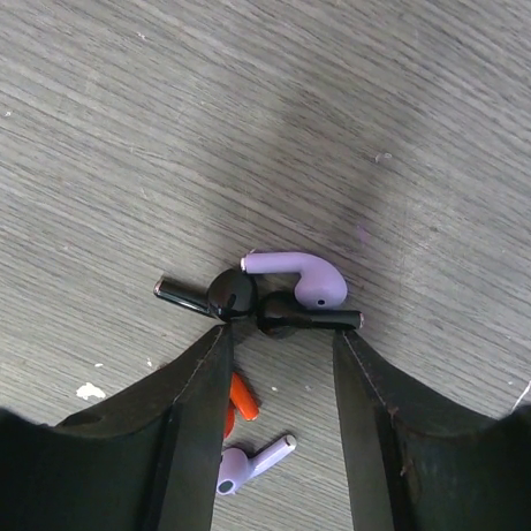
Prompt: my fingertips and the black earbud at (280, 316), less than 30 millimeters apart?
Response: Yes

